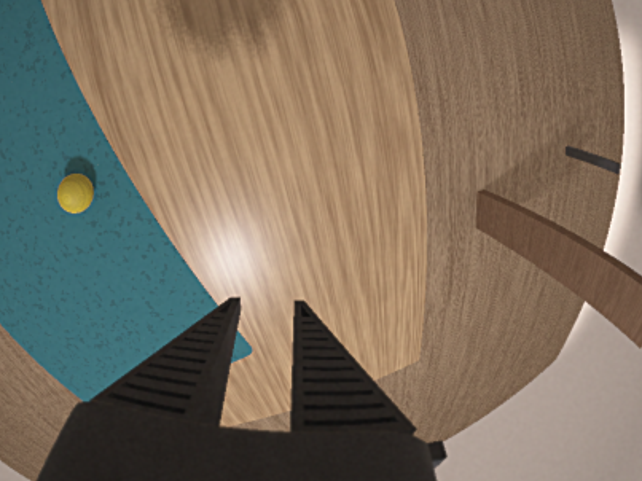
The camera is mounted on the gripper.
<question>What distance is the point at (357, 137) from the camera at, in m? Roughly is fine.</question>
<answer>roughly 0.32 m</answer>
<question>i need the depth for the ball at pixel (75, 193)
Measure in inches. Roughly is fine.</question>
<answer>roughly 8 in</answer>
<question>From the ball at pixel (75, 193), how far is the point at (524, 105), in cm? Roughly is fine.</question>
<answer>roughly 201 cm</answer>
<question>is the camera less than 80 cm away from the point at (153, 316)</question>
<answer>yes</answer>
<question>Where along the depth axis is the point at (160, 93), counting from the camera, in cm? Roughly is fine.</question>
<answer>roughly 23 cm</answer>
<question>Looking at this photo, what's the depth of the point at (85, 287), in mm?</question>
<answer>roughly 281 mm</answer>
